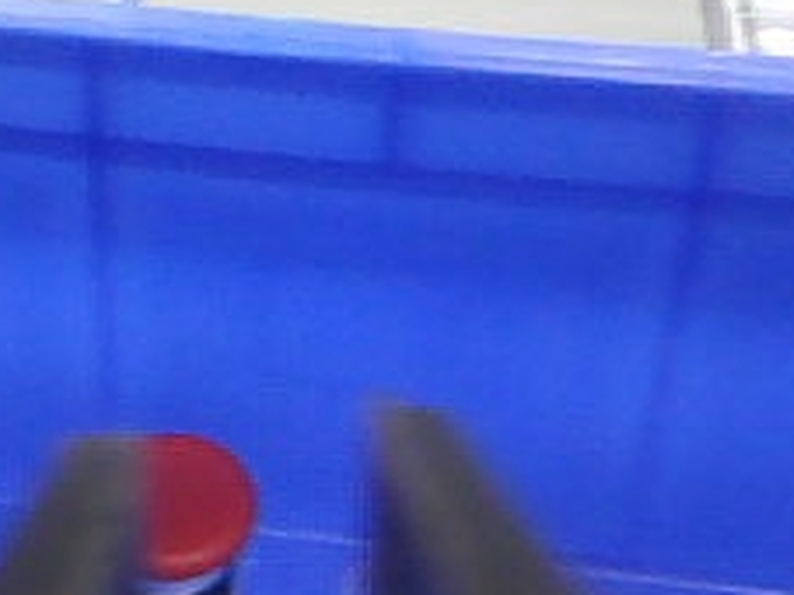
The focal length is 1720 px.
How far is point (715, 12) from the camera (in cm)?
75.7
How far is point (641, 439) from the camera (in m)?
0.430
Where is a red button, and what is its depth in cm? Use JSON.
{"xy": [204, 502], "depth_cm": 38.5}
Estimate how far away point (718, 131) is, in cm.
37.8
